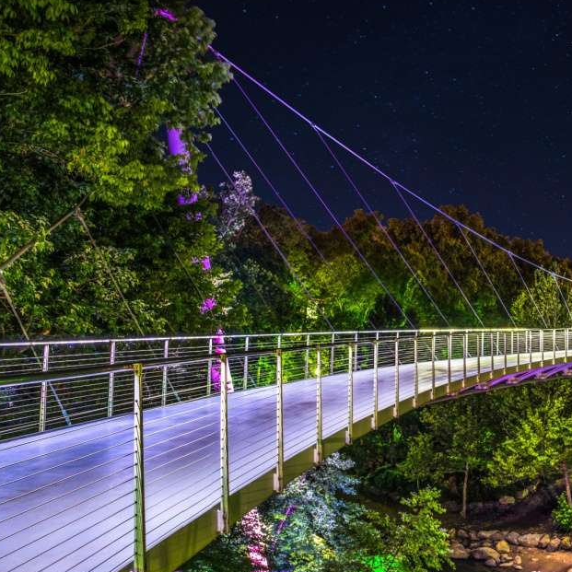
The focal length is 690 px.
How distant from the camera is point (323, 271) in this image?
33.9 m

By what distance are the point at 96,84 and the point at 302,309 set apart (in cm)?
2001

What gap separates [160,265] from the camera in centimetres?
1551

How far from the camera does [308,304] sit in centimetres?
2969

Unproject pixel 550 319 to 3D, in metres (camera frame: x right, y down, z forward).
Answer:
(15.77, 1.99, 41.45)

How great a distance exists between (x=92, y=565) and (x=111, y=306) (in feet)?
29.5

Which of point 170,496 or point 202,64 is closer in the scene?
point 170,496

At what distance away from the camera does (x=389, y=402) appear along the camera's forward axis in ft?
33.5

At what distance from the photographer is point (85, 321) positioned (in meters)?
11.4

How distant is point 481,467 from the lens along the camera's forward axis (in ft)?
95.8

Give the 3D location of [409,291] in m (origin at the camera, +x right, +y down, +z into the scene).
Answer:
(7.11, 0.33, 39.92)

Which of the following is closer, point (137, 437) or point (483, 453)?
point (137, 437)

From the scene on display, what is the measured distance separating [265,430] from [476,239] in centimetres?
4293

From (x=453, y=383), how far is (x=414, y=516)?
3.22m

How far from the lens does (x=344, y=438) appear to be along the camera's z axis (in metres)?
7.86

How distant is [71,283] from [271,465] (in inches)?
256

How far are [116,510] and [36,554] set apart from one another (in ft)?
2.72

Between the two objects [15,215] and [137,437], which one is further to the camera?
[15,215]

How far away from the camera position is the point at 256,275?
94.6 ft

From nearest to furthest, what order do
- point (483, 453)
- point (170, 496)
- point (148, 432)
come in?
1. point (170, 496)
2. point (148, 432)
3. point (483, 453)

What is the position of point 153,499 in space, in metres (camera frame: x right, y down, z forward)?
(-0.88, 1.42, 4.52)

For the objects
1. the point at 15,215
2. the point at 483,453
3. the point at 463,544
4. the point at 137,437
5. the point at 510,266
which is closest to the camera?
the point at 137,437

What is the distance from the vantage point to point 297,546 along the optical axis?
1344 centimetres
